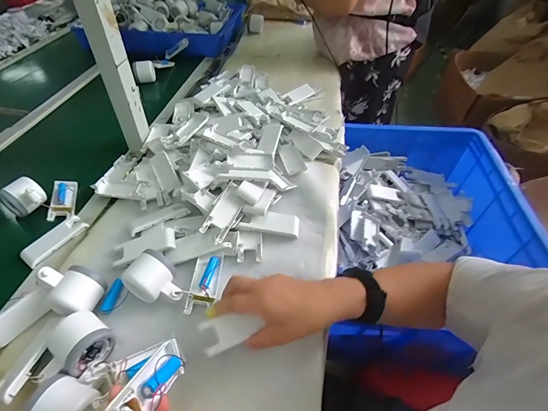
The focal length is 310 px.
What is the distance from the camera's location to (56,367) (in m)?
0.331

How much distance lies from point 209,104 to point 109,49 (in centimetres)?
26.5

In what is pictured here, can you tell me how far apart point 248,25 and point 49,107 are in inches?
27.48

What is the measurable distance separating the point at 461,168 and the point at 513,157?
0.689 metres

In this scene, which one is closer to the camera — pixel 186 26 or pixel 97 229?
pixel 97 229

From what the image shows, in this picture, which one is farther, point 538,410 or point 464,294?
point 464,294

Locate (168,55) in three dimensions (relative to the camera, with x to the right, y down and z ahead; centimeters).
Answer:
(-33.7, -47.4, 95.1)

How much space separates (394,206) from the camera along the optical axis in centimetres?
78.9

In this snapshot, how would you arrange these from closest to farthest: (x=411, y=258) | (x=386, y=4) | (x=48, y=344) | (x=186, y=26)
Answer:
1. (x=48, y=344)
2. (x=411, y=258)
3. (x=386, y=4)
4. (x=186, y=26)

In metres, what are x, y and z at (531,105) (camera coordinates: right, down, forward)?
(1.098, -0.433, 1.444)

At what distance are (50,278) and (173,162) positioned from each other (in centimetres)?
28.2

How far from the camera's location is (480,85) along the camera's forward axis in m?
1.965

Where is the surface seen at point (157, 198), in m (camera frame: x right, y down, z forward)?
(-0.213, -0.012, 0.545)

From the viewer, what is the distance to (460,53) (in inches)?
77.76

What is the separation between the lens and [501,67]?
1.818m

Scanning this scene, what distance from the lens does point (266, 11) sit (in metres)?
1.121

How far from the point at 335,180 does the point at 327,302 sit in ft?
1.007

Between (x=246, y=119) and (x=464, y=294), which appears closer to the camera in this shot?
(x=464, y=294)

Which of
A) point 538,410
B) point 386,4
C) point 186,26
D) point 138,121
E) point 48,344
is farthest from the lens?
point 186,26

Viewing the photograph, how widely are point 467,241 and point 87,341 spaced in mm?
802

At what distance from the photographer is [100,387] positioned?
32.9cm

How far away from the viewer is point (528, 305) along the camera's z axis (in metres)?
0.273

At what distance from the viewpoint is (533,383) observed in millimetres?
232
